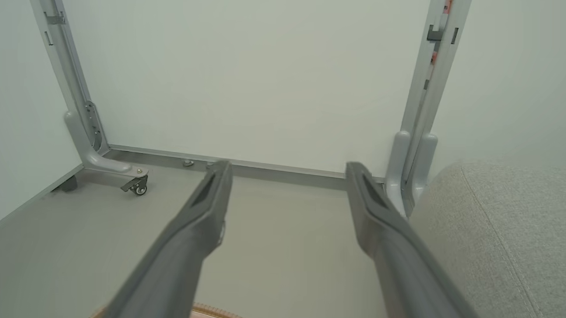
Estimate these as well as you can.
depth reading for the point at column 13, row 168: 66 centimetres
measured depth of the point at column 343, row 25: 65 centimetres
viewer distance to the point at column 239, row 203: 84 centimetres
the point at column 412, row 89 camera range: 70 centimetres
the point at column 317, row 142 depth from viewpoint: 82 centimetres
